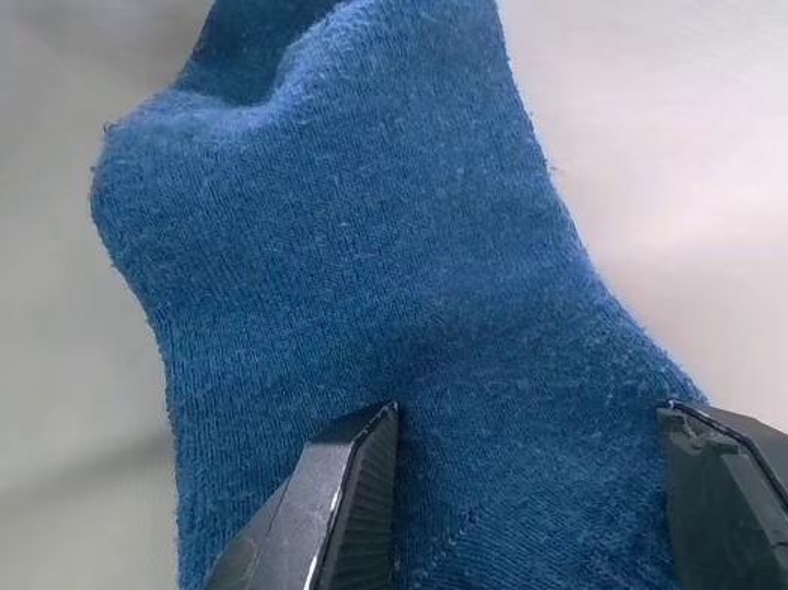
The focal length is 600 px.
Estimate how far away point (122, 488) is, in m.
0.099
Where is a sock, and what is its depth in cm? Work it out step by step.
Location: (336, 226)
Opposite edges: (163, 360), (669, 360)
Apparent span = 669 - 163 = 506 px
Real span ≈ 8.5 cm
Distance from the camera = focal length × real span / apparent span = 600 × 8.5 / 506 = 10.1 cm
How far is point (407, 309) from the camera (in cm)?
10.4
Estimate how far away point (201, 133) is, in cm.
10.7
